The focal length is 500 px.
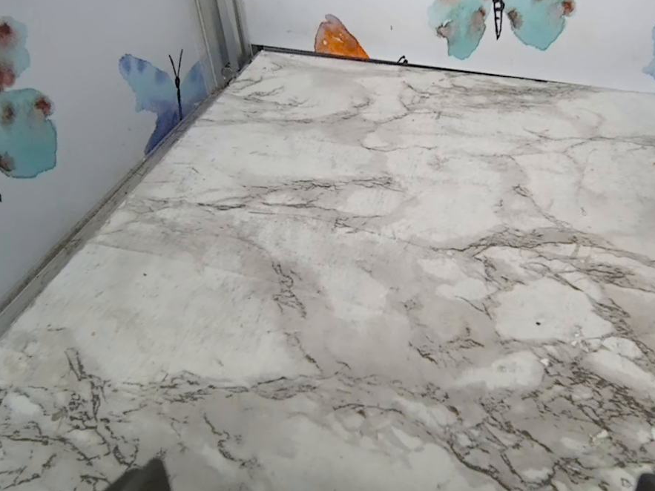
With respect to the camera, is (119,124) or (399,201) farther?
(119,124)

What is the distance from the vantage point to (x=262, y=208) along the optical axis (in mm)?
320

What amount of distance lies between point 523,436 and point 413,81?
302 millimetres

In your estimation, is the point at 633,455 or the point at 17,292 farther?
the point at 17,292

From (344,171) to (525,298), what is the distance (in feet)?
0.479

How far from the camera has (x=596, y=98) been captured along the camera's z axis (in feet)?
1.255

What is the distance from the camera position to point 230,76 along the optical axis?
527 millimetres

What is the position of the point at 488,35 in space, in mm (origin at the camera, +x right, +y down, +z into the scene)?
(150, -181, 433)

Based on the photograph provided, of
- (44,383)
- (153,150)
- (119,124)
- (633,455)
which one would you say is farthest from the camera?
(153,150)

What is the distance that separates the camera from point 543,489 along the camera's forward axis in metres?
0.191

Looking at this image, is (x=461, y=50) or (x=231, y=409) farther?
(x=461, y=50)

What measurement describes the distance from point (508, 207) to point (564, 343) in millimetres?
96

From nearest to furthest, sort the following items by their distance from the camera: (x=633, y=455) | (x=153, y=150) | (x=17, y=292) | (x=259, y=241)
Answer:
(x=633, y=455)
(x=259, y=241)
(x=17, y=292)
(x=153, y=150)

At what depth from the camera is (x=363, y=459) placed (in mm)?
208

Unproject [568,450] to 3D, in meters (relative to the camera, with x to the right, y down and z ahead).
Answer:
(0.100, 0.079, 0.199)

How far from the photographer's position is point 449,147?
34.9cm

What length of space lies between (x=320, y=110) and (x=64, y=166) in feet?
0.624

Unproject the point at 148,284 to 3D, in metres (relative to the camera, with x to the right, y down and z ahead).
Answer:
(-0.092, 0.018, 0.283)

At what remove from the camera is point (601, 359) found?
0.736 feet

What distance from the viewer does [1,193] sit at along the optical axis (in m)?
0.354

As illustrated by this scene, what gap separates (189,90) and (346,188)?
0.830 feet

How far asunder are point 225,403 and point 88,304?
0.096m

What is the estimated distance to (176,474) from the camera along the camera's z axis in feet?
0.701
